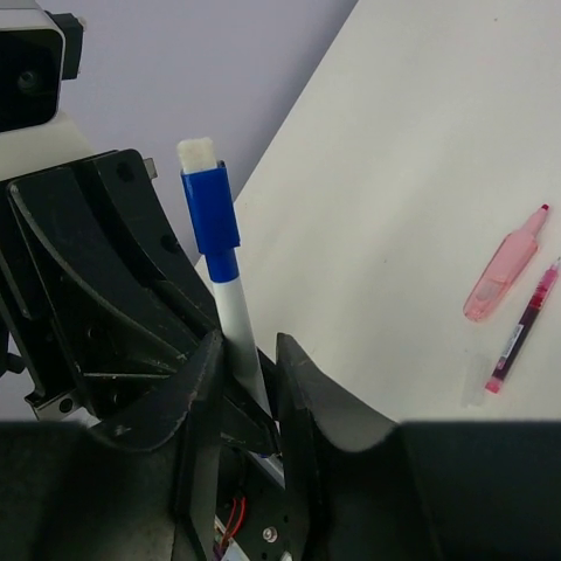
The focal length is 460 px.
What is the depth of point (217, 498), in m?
0.461
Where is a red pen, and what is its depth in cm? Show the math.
Position in the image: (545, 286)
Opposite edges: (491, 390), (559, 258)
Span in the image = √((559 - 491)² + (390 - 258)²) = 148 px
Physical span ≈ 12.3 cm
Distance = focal length · physical span / span in the image = 460 · 12.3 / 148 = 38.2 cm
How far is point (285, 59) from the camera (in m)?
0.720
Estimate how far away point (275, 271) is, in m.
0.589
